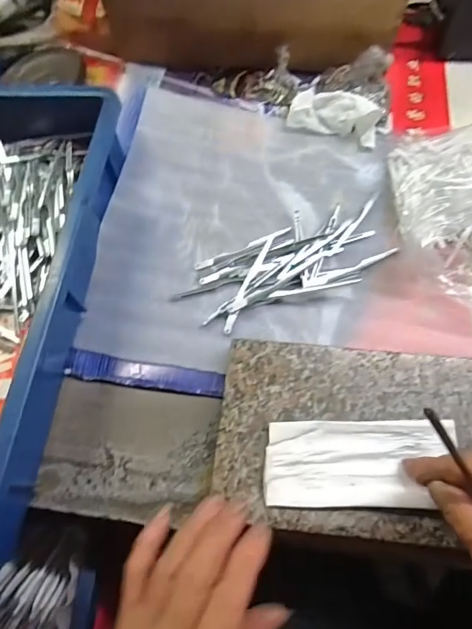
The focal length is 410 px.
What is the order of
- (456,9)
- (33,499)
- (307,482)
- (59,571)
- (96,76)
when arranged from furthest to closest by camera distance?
1. (96,76)
2. (456,9)
3. (59,571)
4. (33,499)
5. (307,482)

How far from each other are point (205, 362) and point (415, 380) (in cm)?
17.0

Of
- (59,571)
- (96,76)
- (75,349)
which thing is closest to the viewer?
(75,349)

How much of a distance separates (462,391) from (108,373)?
28.8cm

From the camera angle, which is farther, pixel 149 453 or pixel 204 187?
pixel 204 187

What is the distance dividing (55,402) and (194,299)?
0.15 metres

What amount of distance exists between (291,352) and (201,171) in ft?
0.76

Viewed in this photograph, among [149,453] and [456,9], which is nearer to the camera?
[149,453]

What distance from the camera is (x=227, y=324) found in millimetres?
366

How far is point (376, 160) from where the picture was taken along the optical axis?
0.44 m

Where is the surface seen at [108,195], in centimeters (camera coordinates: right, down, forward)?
(-13.0, -12.2, 41.3)

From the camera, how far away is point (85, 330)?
376 millimetres

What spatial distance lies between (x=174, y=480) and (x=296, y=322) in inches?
6.52

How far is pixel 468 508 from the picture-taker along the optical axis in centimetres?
21.8

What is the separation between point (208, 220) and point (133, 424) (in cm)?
21.4

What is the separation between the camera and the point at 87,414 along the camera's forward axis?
1.156 ft

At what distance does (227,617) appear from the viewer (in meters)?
0.21

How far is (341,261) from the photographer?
38.7cm

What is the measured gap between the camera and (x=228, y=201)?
430mm

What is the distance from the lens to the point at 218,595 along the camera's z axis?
21.7cm

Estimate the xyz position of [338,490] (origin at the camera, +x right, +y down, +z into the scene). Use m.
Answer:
(0.071, 0.122, 0.285)

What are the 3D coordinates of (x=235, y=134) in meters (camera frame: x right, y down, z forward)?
(0.000, -0.203, 0.452)

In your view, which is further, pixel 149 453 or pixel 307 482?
pixel 149 453
